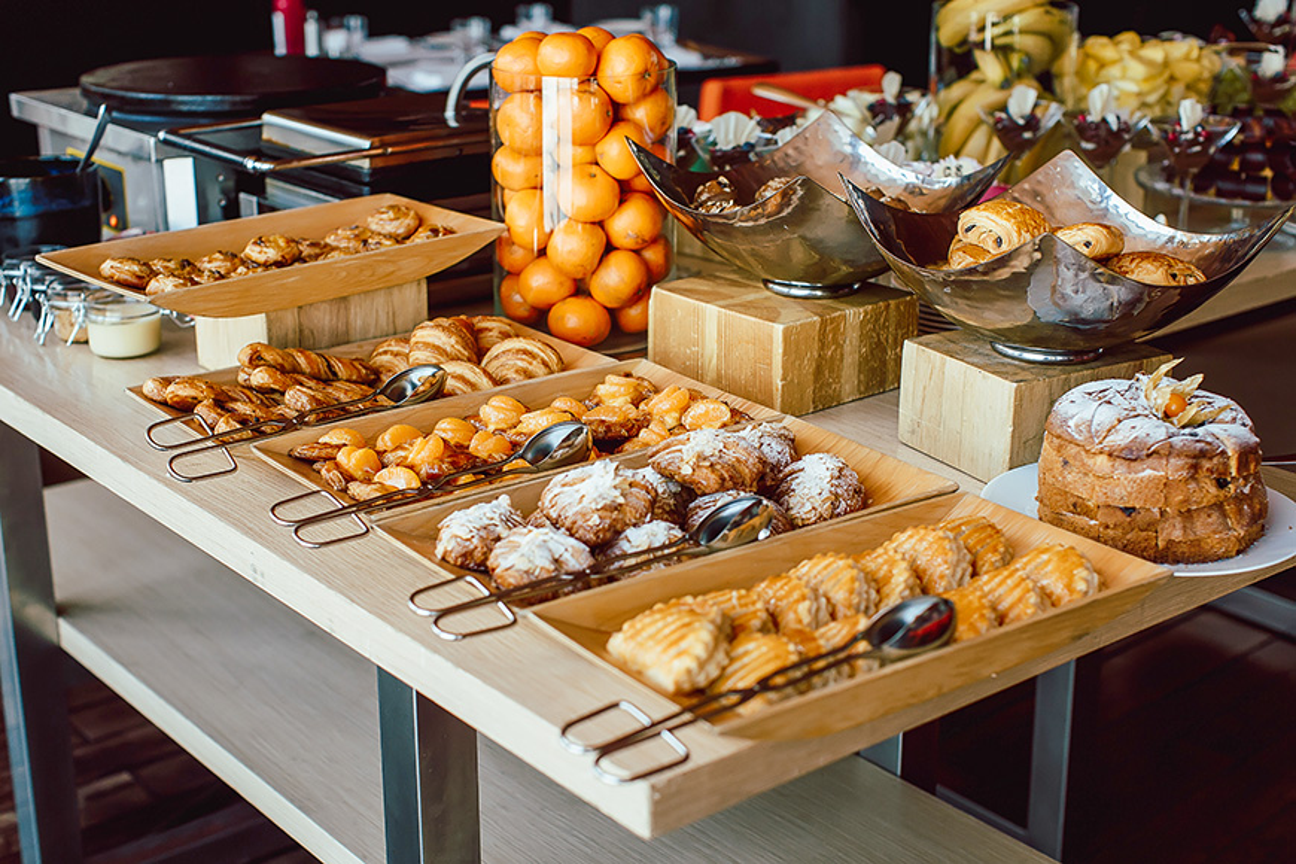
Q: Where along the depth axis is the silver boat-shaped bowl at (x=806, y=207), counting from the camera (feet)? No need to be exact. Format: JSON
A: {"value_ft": 7}
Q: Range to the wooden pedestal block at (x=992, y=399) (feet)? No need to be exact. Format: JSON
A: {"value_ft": 6}
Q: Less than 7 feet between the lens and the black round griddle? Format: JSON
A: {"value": false}
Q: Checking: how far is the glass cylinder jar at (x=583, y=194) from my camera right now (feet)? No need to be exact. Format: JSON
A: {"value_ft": 7}
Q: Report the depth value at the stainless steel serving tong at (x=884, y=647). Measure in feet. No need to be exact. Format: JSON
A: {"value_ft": 5}
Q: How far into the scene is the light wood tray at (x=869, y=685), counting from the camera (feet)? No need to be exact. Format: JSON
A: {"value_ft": 5}
